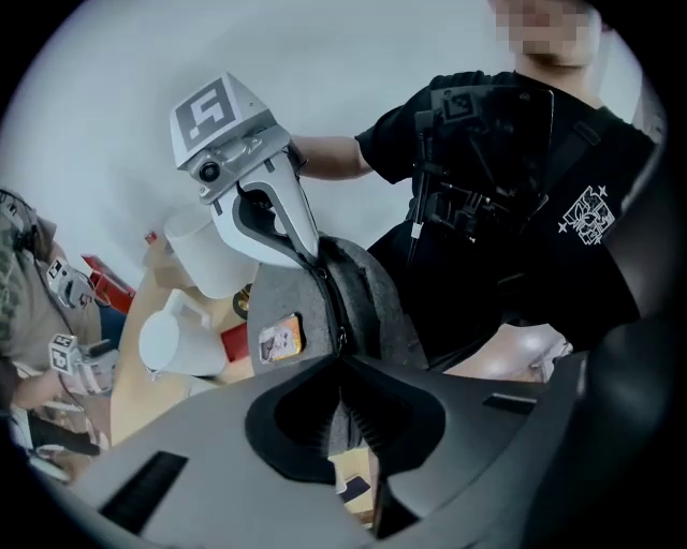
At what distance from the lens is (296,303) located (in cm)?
15.6

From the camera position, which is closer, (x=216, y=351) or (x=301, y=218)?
(x=301, y=218)

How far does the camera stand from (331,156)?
262 mm

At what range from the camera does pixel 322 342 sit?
0.404 ft

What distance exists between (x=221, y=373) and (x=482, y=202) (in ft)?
2.304

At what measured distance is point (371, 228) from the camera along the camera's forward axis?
0.601 metres

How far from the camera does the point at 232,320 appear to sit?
0.502 metres

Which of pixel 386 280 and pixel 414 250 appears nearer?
pixel 386 280

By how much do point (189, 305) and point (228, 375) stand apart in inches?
9.70

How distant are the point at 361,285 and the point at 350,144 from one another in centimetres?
29.6

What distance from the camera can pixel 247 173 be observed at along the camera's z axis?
0.394ft

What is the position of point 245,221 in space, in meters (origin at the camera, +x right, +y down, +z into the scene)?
(-0.086, -0.047, 0.134)

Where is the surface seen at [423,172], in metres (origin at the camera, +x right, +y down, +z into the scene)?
(0.106, -0.127, 0.173)

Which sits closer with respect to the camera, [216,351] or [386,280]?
[386,280]

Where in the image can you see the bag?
(371, 306)

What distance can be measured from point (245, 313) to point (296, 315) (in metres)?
0.460

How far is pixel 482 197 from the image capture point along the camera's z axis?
0.413 feet

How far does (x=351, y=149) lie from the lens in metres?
0.269
